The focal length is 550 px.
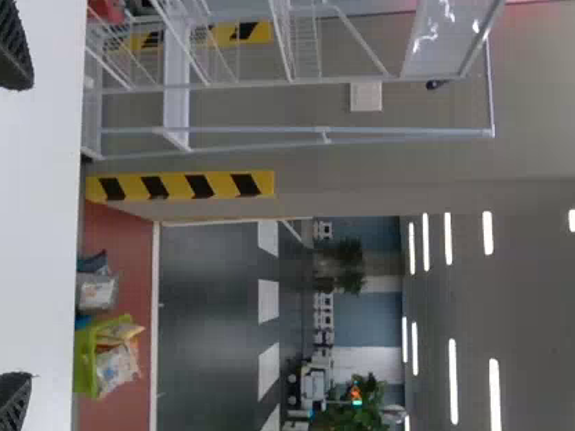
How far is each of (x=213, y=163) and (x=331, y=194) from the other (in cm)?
48.5

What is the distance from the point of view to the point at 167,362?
3.241m

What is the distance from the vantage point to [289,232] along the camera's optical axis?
10.274 metres

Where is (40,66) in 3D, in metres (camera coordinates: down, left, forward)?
(-0.137, 0.226, 0.484)

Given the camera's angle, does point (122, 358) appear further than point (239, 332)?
No

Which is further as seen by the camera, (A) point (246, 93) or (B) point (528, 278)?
(B) point (528, 278)

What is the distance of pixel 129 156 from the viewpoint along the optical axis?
7.132 ft

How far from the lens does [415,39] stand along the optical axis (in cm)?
147.6

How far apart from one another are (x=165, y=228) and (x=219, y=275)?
57.34 inches

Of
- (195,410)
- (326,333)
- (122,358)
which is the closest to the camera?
(122,358)

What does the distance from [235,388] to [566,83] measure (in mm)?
4079

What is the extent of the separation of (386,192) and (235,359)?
11.361 feet

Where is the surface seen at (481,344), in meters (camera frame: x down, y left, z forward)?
(1.582, -2.363, 6.743)

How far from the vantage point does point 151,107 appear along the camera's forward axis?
223.6 centimetres

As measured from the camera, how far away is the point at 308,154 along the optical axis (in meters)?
2.133

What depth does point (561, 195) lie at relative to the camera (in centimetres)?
234.0

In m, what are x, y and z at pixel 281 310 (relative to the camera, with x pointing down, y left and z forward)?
(1.525, 0.109, 8.730)

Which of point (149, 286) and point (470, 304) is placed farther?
point (470, 304)

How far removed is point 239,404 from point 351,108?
159.12 inches

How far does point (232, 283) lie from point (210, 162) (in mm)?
3097

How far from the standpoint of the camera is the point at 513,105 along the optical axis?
2.062 metres

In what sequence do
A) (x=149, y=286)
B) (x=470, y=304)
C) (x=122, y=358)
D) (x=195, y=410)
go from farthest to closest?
1. (x=470, y=304)
2. (x=195, y=410)
3. (x=149, y=286)
4. (x=122, y=358)

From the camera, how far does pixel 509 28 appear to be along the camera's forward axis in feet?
6.915
